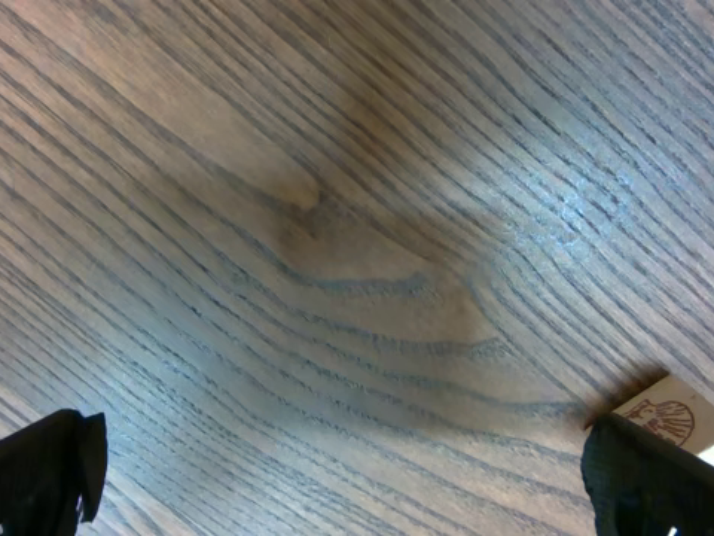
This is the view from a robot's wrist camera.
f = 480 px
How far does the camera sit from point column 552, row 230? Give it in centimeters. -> 13.7 cm.
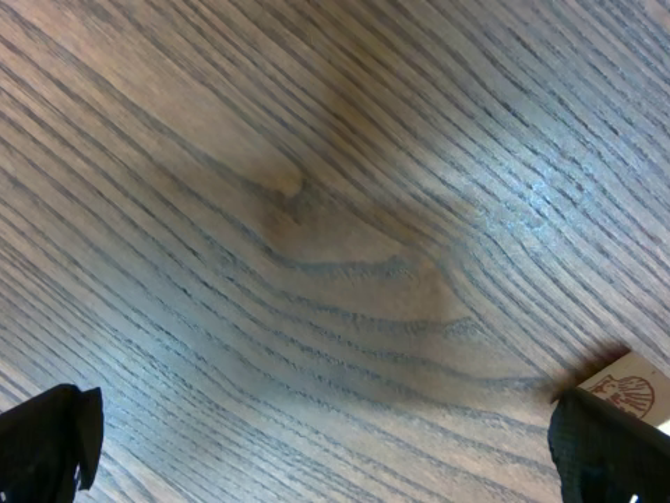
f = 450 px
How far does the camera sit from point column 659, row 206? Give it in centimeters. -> 13.6 cm.
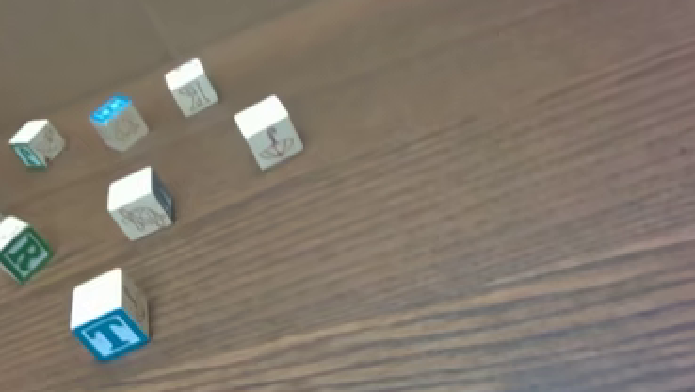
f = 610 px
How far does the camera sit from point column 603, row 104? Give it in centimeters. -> 32.9 cm.
